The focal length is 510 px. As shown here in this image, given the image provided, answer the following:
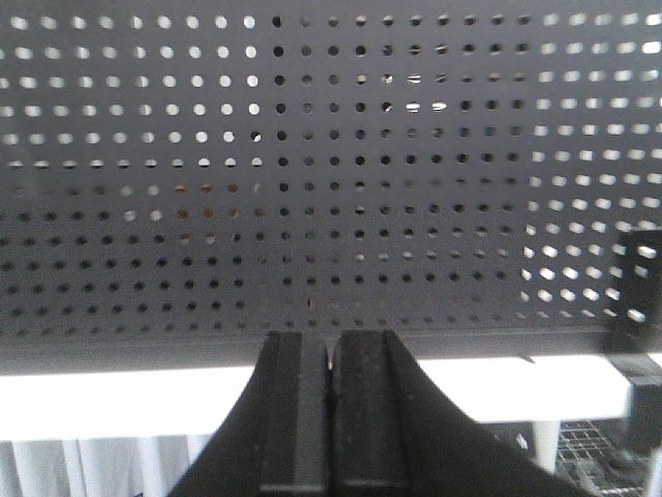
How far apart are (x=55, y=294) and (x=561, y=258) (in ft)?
1.088

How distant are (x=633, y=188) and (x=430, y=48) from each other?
6.36 inches

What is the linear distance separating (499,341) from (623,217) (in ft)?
0.377

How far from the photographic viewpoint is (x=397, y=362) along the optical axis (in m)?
0.097

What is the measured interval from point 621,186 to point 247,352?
269 millimetres

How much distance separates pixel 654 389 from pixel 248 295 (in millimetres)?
269

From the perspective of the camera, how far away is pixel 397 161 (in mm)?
319

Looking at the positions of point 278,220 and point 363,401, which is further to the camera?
point 278,220

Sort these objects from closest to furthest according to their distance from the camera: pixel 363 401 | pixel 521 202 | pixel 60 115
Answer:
pixel 363 401 < pixel 60 115 < pixel 521 202

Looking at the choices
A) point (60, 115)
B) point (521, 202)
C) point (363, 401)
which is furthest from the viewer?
point (521, 202)

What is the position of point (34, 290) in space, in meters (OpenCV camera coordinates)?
(-0.190, 0.038, 0.333)

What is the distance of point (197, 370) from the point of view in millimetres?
353

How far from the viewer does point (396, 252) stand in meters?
0.336

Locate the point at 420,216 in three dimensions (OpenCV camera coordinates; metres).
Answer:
(0.058, -0.010, 0.330)

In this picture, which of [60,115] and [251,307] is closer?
[60,115]

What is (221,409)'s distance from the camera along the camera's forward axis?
1.089 ft

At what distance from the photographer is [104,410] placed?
0.332 m

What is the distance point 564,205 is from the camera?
33.3 cm

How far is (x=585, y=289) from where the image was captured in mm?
351

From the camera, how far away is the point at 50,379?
13.60 inches

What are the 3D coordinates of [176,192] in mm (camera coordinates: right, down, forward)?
(-95, -25, 317)

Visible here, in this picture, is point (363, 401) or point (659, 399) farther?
point (659, 399)

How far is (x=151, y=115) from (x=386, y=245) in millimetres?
165
